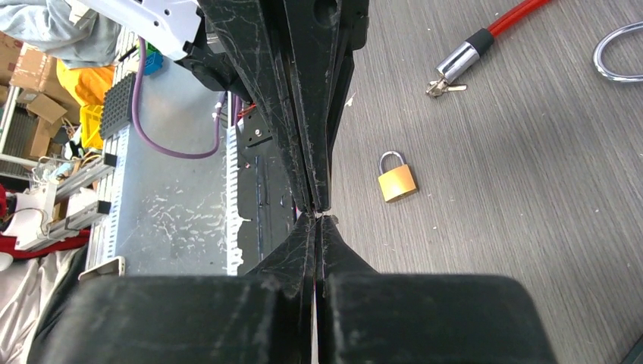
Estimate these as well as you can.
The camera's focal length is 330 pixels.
What distance lies between the brass padlock and the tips of the gripper? 21.8 cm
